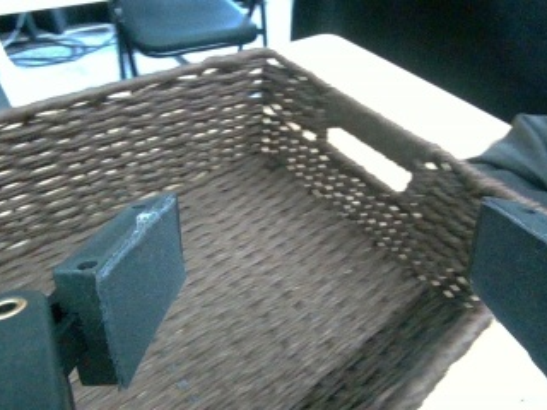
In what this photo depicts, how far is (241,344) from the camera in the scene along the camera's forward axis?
0.849ft

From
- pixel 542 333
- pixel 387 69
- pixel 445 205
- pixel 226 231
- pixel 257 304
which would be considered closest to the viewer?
pixel 542 333

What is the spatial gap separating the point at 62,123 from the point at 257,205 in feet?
0.55

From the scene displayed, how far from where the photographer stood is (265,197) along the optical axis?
0.36 metres

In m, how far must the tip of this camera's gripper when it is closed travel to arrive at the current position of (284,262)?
0.20

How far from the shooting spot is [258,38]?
121.0 cm

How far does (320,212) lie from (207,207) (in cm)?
10.4

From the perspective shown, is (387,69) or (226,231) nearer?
(226,231)

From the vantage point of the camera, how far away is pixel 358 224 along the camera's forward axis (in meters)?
0.33

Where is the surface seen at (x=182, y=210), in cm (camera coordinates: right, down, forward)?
(-8.2, 0.5, 33.8)

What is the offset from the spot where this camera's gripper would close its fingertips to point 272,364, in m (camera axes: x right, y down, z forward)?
(-0.016, 0.100, 0.138)

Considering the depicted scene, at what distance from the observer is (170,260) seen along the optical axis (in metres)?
0.09

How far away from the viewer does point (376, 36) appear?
1.45 meters

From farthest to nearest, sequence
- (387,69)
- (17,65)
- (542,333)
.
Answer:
(17,65) > (387,69) > (542,333)

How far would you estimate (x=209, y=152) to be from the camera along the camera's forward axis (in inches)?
13.99

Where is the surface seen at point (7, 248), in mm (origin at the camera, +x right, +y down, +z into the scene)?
(-203, 33, 293)

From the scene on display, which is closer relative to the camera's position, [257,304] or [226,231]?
[257,304]

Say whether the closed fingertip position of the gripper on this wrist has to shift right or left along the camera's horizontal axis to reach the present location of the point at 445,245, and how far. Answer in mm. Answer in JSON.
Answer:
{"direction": "right", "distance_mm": 106}

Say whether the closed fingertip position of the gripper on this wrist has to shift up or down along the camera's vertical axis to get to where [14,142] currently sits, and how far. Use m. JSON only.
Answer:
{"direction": "up", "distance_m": 0.048}

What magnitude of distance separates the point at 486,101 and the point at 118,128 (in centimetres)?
126.3

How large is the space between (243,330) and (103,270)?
8.40 inches

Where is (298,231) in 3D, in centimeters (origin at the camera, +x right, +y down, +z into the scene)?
(2.3, 2.4, 33.1)

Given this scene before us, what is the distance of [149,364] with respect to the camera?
0.806ft

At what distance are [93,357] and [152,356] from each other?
0.20 metres

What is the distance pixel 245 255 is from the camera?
1.015ft

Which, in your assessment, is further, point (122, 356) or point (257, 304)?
point (257, 304)

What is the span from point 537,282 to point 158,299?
0.08 metres
